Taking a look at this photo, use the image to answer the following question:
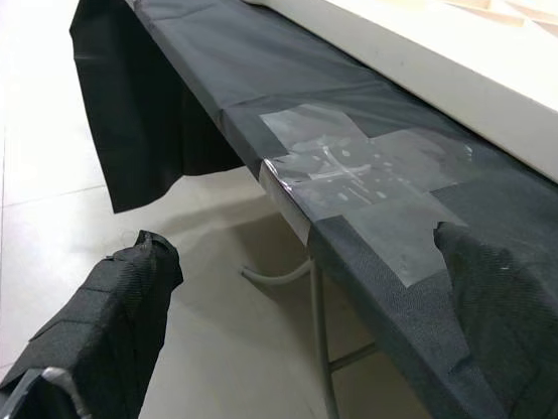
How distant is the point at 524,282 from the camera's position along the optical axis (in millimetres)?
72

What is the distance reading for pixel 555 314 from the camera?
0.212 ft

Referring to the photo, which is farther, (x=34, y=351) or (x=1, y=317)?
(x=1, y=317)

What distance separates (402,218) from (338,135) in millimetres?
83

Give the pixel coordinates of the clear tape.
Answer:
(360, 165)

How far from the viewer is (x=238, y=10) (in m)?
0.46

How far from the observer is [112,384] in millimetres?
71

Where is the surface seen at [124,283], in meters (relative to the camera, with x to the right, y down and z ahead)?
(-0.030, 0.014, 0.079)

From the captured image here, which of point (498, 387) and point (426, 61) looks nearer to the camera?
point (498, 387)

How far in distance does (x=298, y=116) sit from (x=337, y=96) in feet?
0.16

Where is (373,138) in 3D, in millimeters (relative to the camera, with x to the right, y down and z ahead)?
(61, -46, 264)

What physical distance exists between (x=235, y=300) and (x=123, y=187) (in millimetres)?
364

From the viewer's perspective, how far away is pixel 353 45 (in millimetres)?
373

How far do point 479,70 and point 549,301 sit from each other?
25.6 centimetres

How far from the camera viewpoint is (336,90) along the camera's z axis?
0.32 metres

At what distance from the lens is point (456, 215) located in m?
0.21

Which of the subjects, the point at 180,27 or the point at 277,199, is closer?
the point at 277,199

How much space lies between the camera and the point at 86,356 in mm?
64
